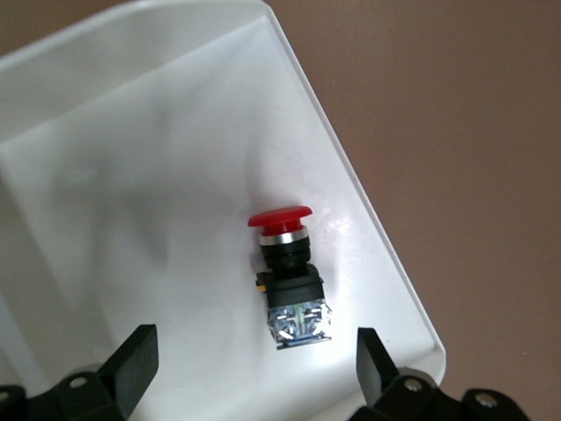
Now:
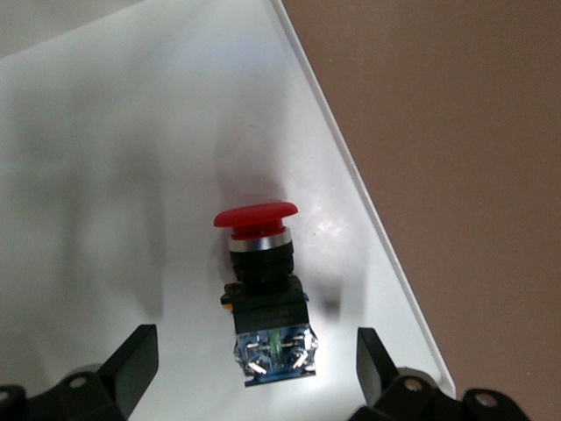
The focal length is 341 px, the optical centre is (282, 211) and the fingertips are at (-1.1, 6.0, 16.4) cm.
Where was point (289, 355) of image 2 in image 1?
[310, 324]
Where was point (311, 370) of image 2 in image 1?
[328, 336]
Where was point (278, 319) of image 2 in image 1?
[300, 296]
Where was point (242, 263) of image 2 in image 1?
[270, 254]
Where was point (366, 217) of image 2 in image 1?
[367, 216]
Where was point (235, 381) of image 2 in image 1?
[269, 345]
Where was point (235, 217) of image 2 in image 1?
[263, 219]
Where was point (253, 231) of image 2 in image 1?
[278, 228]
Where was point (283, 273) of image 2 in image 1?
[303, 260]
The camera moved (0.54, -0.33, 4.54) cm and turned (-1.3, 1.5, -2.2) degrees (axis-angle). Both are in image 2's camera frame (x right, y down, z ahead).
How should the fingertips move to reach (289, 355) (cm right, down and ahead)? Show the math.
In image 1: (310, 324)
Lens distortion: small
Without the rotation = (310, 324) rotated by (1.3, -1.5, 2.2) degrees = (297, 316)
Disparity in y = 316 - 355 = -39 px
Pixels from centre = 316 - 211 = 105 px
Depth = (focal length · move down - pixels from centre · move ahead) / disparity = (341 · (-0.33) - 105 · 4.54) / (-39) = (-112.53 - 476.7) / (-39) = -589.23 / (-39) = 15.1 cm
Right of the camera = (x - centre x) · depth / focal length = (289 - 282) · 15.1 / 341 = 0.3 cm
Down from the camera = (y - centre y) · depth / focal length = (355 - 211) · 15.1 / 341 = 6.4 cm
From the fingertips = (right, down, depth) - fingertips = (0.3, 6.4, 15.1) - (-1.1, 6.0, 16.4) = (1.4, 0.4, -1.3) cm
Between the fingers? yes
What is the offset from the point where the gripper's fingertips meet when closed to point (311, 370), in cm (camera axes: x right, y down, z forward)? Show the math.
In image 1: (328, 336)
Lens distortion: small
Without the rotation = (328, 336) rotated by (1.3, -1.5, 2.2) degrees = (314, 328)
Disparity in y = 328 - 370 = -42 px
Pixels from centre = 328 - 211 = 117 px
Depth = (focal length · move down - pixels from centre · move ahead) / disparity = (341 · (-0.33) - 117 · 4.54) / (-42) = (-112.53 - 531.18) / (-42) = -643.71 / (-42) = 15.3 cm
Right of the camera = (x - centre x) · depth / focal length = (311 - 282) · 15.3 / 341 = 1.3 cm
Down from the camera = (y - centre y) · depth / focal length = (370 - 211) · 15.3 / 341 = 7.1 cm
From the fingertips = (right, down, depth) - fingertips = (1.3, 7.1, 15.3) - (-1.1, 6.0, 16.4) = (2.4, 1.1, -1.1) cm
Between the fingers? maybe
